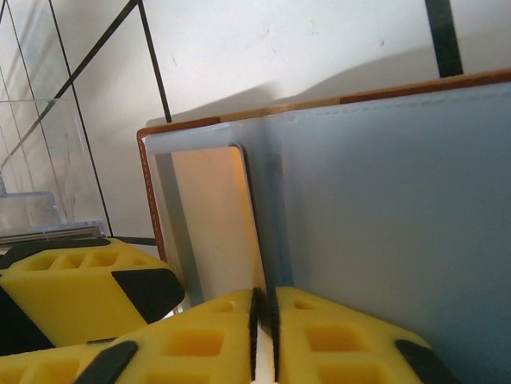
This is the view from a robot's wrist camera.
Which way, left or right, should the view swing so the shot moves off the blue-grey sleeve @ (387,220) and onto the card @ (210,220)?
Left.
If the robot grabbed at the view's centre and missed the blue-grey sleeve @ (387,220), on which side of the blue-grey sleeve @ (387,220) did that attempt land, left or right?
Left.
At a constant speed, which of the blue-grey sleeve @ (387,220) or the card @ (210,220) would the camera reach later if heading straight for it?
The card.
